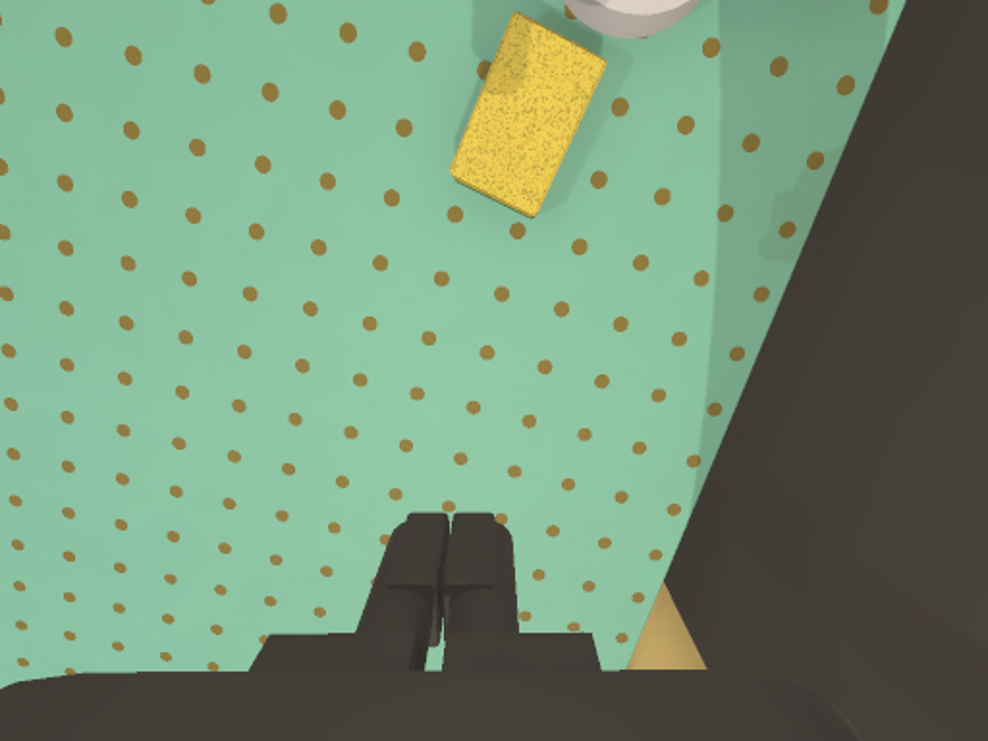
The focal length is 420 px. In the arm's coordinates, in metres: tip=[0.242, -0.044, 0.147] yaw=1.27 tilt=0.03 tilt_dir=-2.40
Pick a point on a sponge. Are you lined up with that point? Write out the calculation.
Sponge: pixel (525, 114)
Spot straight below the gripper: (486, 357)
Offset right in the picture ≈ 0.023 m
Offset up in the picture ≈ 0.142 m
Picture right, in the arm's axes = (cos(yaw), sin(yaw)) = (cos(1.27), sin(1.27)) = (0.296, 0.955)
Picture up, in the arm's axes = (-sin(yaw), cos(yaw)) = (-0.955, 0.296)
Move = offset right × picture right + offset up × picture up = 0.023 × (0.296, 0.955) + 0.142 × (-0.955, 0.296) = (-0.129, 0.064) m
New position = tip + move = (0.242, -0.044) + (-0.129, 0.064) = (0.113, 0.020) m
Length of the move = √((-0.129)² + 0.064²) = 0.144 m
Lined up (within 0.02 m)? 0.144 ≥ 0.02, so no
